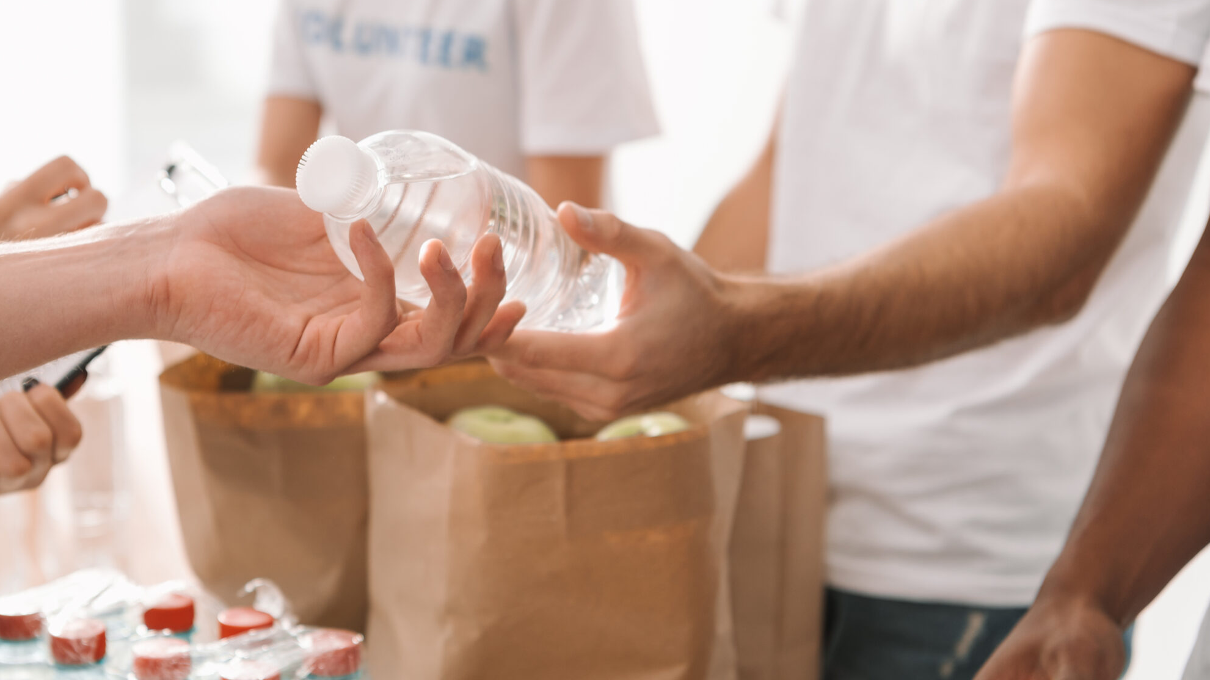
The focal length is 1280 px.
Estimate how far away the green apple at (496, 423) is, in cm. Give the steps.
Edges: (449, 425), (548, 425)
Physical size: about 8.0 cm
Size in pixels = 548 - 449 = 99 px
Distance from the camera = focal length * physical size / size in pixels = 1280 * 8.0 / 99 = 103.4 cm
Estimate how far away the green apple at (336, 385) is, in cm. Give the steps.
Edges: (252, 381), (375, 381)
Physical size: about 11.1 cm
Size in pixels = 375 - 252 = 123 px
Distance from the camera = focal length * physical size / size in pixels = 1280 * 11.1 / 123 = 115.5 cm
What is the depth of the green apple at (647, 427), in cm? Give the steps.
Edges: (595, 438), (687, 421)
Physical size: about 7.6 cm
Size in pixels = sqrt((687 - 595)^2 + (438 - 421)^2) = 94 px
Distance from the camera = focal length * physical size / size in pixels = 1280 * 7.6 / 94 = 103.5 cm
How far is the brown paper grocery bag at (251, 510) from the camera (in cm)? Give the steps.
Edges: (230, 364), (230, 604)
Physical size: about 20.4 cm
Size in pixels = 604 - 364 = 240 px
Distance from the camera = focal length * physical size / size in pixels = 1280 * 20.4 / 240 = 108.8 cm
